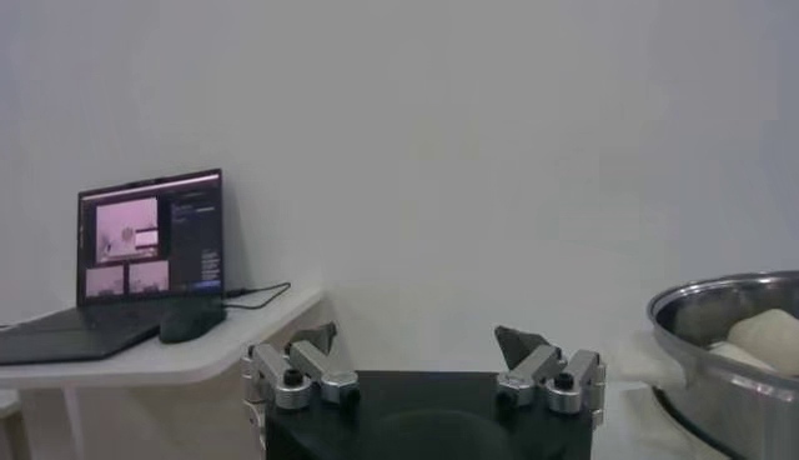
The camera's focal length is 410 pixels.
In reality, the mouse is 45 mm wide.
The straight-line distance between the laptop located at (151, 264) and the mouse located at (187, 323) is 323 mm.
